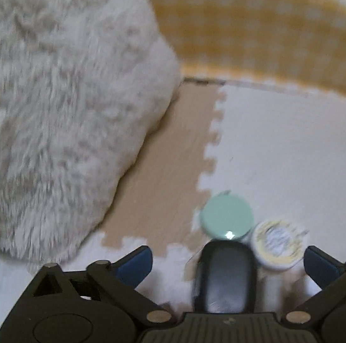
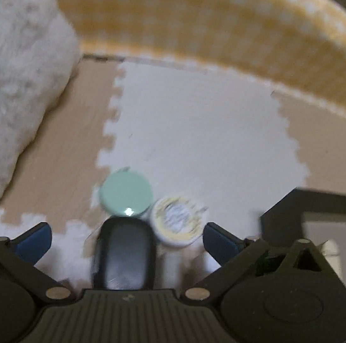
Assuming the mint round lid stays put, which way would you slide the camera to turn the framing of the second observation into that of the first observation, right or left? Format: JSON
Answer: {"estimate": "left"}
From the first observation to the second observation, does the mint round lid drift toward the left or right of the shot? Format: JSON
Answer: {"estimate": "left"}
